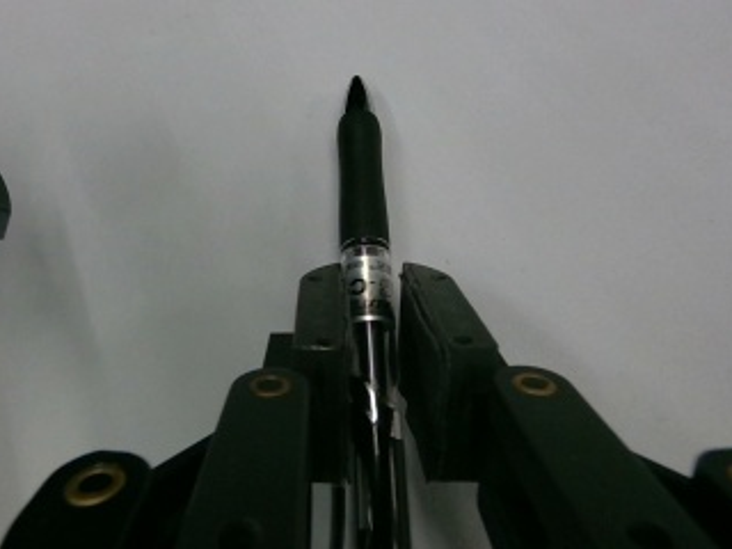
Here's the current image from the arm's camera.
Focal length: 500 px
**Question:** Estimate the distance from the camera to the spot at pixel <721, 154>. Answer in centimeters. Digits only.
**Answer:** 13.1

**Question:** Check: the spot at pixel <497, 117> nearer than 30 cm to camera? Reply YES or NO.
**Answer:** YES.

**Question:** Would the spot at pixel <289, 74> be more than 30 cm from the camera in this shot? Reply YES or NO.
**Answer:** NO.

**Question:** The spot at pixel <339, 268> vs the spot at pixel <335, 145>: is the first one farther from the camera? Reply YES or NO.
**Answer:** NO.

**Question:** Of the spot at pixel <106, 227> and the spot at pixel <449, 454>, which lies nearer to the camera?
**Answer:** spot at pixel <449, 454>

